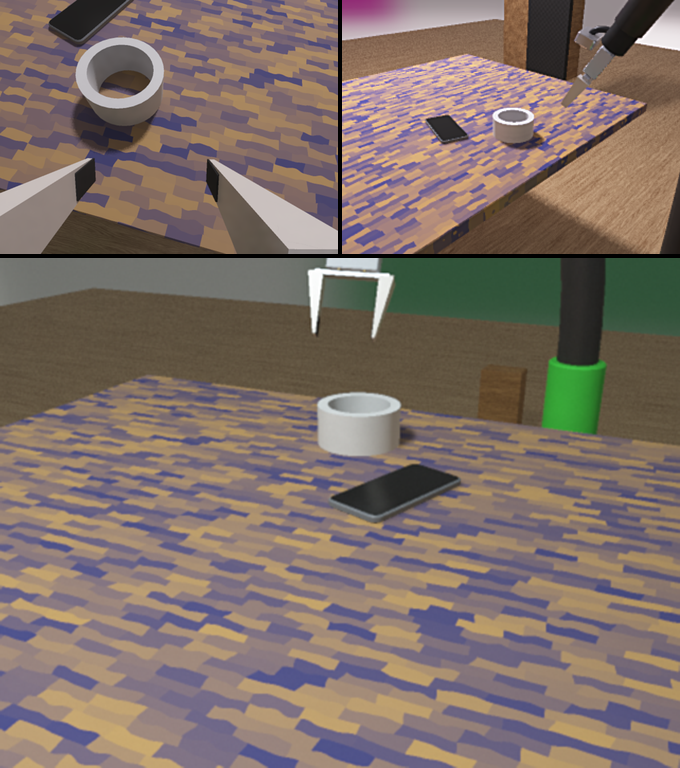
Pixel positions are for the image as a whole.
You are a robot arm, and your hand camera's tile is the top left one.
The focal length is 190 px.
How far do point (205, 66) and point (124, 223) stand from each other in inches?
9.28

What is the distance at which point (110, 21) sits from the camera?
1.031 ft

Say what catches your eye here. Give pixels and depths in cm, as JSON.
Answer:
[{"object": "phone", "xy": [85, 18], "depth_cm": 30.3}]

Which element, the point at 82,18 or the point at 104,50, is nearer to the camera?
the point at 104,50

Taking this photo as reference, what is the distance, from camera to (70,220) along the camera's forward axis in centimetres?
80.7

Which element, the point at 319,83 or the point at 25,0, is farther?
the point at 25,0

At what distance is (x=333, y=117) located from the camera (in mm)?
268

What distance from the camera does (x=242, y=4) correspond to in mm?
347

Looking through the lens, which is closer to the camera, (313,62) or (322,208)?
(322,208)

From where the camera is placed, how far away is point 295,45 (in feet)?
1.04

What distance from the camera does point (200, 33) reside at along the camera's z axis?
315mm

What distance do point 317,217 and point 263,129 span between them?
114 mm

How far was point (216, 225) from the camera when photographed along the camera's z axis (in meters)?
0.21

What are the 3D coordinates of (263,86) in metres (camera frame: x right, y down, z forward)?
(0.139, -0.058, 0.281)

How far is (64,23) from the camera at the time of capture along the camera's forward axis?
0.973 feet

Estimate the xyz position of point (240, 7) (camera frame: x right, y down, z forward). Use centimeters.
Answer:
(13.0, -21.5, 34.5)

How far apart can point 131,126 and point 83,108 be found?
0.07 m

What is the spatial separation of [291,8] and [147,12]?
26.3 centimetres
